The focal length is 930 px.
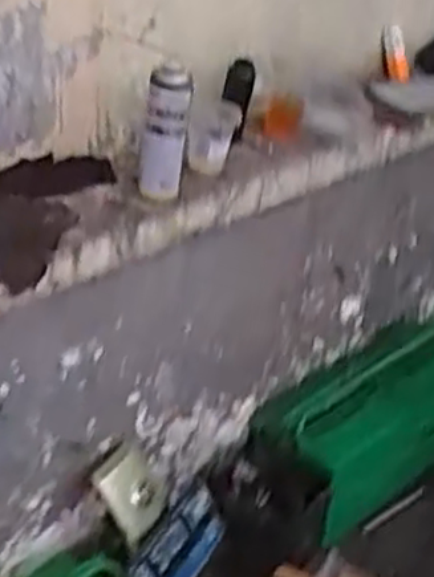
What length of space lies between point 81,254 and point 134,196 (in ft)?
0.588

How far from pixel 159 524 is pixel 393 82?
1.019 meters

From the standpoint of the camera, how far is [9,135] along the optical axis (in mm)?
1436

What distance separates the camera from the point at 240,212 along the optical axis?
160.4cm

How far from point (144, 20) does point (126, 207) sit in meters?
0.315

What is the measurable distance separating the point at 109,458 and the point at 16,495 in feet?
0.550

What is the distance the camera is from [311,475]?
5.784ft

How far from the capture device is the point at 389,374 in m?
2.074

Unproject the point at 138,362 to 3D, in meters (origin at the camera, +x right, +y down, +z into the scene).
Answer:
(-0.134, 0.126, 1.595)

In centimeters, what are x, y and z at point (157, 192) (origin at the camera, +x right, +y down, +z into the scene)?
(-9.4, -15.0, 145.3)

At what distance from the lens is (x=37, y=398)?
4.722 ft

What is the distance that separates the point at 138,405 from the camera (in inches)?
64.17

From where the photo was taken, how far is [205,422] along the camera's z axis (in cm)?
182.4

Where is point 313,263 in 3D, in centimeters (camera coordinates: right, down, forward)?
(19.6, -5.2, 190.4)

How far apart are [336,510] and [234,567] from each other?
0.387 metres

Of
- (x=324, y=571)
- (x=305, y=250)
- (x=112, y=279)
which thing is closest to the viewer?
(x=112, y=279)

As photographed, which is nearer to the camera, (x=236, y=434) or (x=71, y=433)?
(x=71, y=433)

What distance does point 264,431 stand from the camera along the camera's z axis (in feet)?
6.142

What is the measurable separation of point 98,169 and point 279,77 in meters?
0.394

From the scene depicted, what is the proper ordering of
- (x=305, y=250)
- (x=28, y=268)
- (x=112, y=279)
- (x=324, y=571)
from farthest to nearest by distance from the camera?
(x=305, y=250)
(x=324, y=571)
(x=112, y=279)
(x=28, y=268)

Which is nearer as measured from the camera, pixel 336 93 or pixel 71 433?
pixel 71 433

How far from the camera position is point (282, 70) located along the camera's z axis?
1648mm

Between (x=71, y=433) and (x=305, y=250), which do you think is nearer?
(x=71, y=433)
